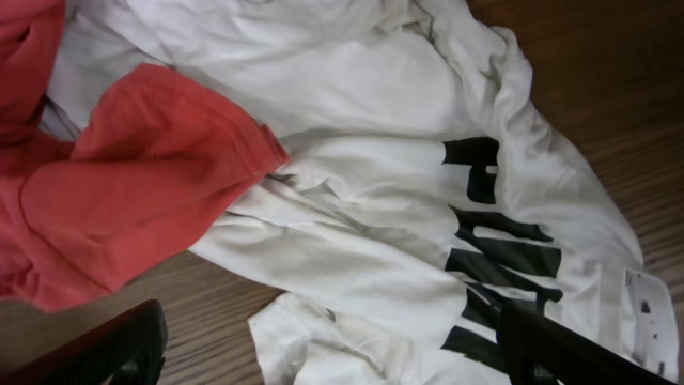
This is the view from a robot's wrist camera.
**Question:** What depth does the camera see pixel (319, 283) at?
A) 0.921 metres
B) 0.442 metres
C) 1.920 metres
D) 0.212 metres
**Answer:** D)

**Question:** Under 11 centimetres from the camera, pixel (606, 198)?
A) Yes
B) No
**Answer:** B)

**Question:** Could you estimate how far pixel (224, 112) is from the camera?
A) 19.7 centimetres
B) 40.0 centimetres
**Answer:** A)

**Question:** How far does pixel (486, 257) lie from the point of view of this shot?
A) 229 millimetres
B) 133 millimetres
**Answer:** A)

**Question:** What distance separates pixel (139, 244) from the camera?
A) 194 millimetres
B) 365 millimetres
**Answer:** A)

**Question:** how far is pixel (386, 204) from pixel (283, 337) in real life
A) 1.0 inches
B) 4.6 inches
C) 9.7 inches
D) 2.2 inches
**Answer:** B)

